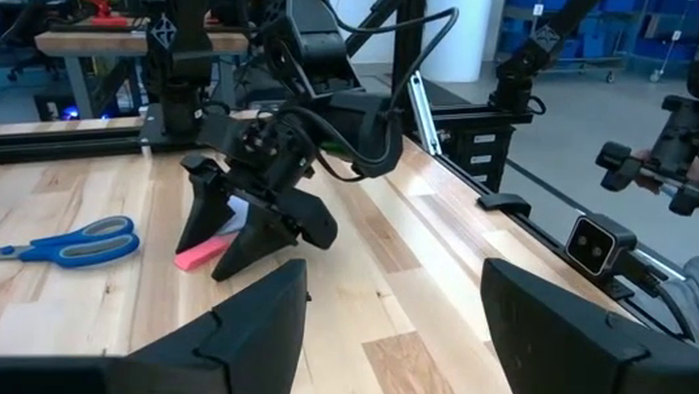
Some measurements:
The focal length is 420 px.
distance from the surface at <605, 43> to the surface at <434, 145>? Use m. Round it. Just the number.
5.60
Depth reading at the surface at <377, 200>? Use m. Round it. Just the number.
0.53
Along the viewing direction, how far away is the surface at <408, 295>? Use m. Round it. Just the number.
0.37
